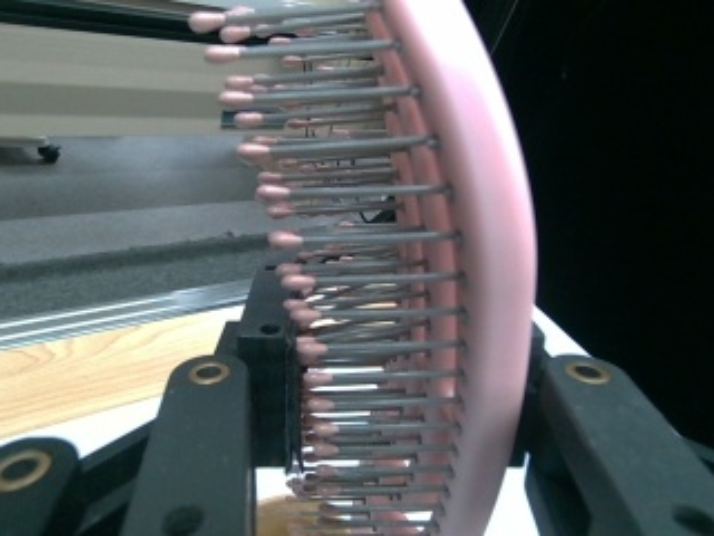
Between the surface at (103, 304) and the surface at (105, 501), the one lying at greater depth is the surface at (103, 304).
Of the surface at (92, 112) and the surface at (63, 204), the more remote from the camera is the surface at (63, 204).
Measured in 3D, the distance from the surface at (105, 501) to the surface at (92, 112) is 135.6 centimetres.
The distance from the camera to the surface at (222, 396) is 6.8 centimetres.
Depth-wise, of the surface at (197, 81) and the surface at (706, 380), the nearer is the surface at (706, 380).
